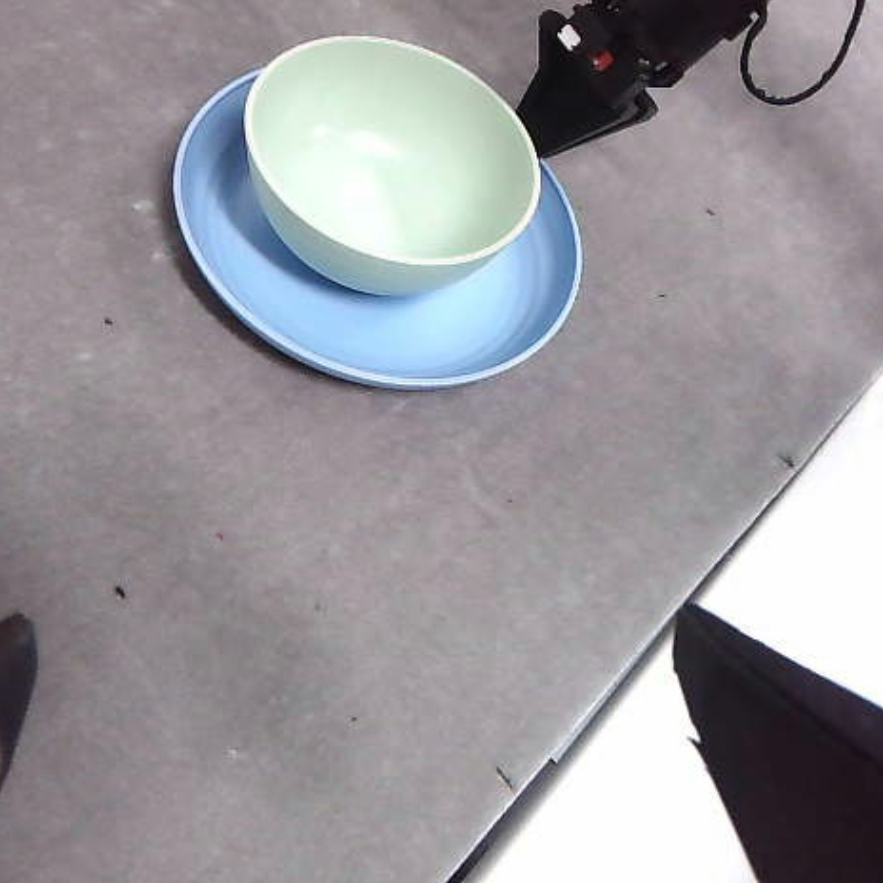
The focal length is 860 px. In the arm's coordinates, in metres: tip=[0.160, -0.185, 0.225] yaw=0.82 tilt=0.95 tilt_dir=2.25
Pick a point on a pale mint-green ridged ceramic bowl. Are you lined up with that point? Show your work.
Pale mint-green ridged ceramic bowl: at (392, 168)
Going straight down, the gripper lands at: (246, 845)
Error right in the image ≈ 0.053 m
Error up in the image ≈ 0.320 m
Image right, in the arm's axes = (cos(yaw), sin(yaw)) = (cos(0.82), sin(0.82)) = (0.682, 0.731)
Image up, in the arm's axes = (-sin(yaw), cos(yaw)) = (-0.731, 0.682)
Move = error right × image right + error up × image up = 0.053 × (0.682, 0.731) + 0.320 × (-0.731, 0.682) = (-0.198, 0.257) m
New position = tip + move = (0.160, -0.185) + (-0.198, 0.257) = (-0.038, 0.072) m
Length of the move = √((-0.198)² + 0.257²) = 0.324 m
Lined up (within 0.02 m)? 0.324 ≥ 0.02, so no
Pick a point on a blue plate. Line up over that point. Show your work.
Blue plate: at (461, 332)
Going straight down, the gripper lands at: (246, 845)
Error right in the image ≈ 0.086 m
Error up in the image ≈ 0.223 m
Image right, in the arm's axes = (cos(yaw), sin(yaw)) = (cos(0.82), sin(0.82)) = (0.682, 0.731)
Image up, in the arm's axes = (-sin(yaw), cos(yaw)) = (-0.731, 0.682)
Move = error right × image right + error up × image up = 0.086 × (0.682, 0.731) + 0.223 × (-0.731, 0.682) = (-0.104, 0.215) m
New position = tip + move = (0.160, -0.185) + (-0.104, 0.215) = (0.056, 0.030) m
Length of the move = √((-0.104)² + 0.215²) = 0.239 m
Lined up to begin with (within 0.02 m)? 0.239 ≥ 0.02, so no
